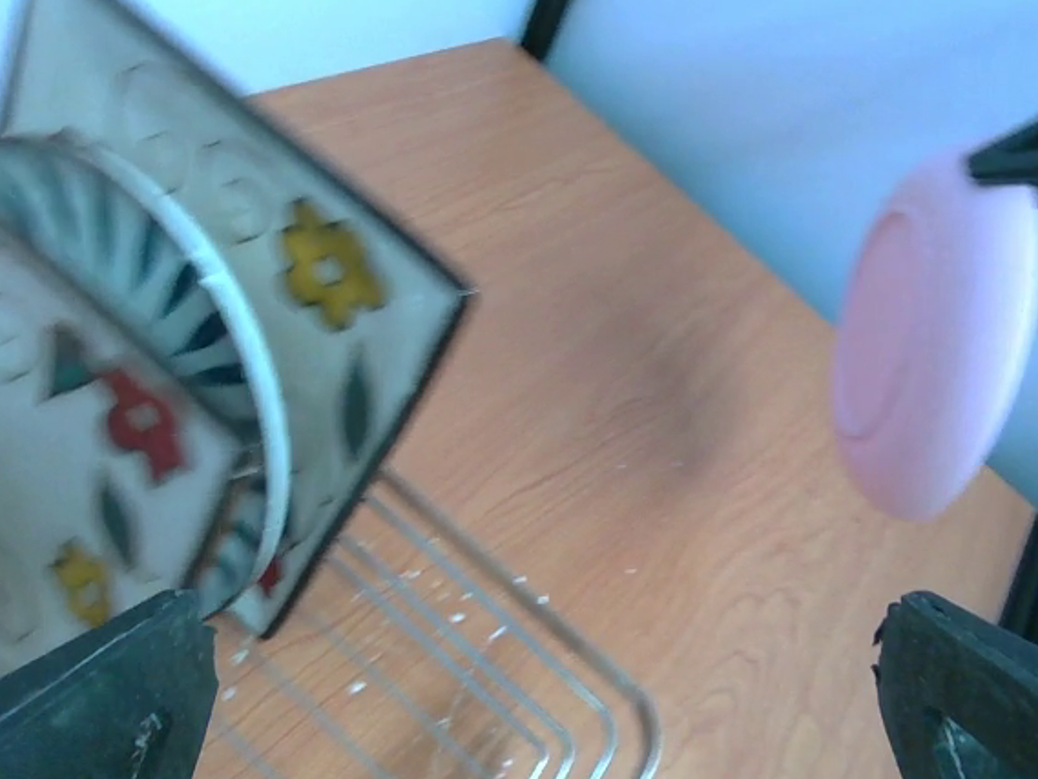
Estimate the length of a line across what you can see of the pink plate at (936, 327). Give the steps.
Actual span ≈ 15.6 cm
Edge pixels: (884, 510), (977, 184)
Span in pixels = √((977 - 884)² + (510 - 184)²) = 339 px
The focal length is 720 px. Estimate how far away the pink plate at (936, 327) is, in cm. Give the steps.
Distance from the camera = focal length · actual span / span in pixels = 720 · 15.6 / 339 = 33.1 cm
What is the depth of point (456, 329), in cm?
23.4
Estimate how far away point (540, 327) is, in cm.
54.7
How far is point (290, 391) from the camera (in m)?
0.278
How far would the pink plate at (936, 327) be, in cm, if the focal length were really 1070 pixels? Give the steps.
Distance from the camera = focal length · actual span / span in pixels = 1070 · 15.6 / 339 = 49.2 cm
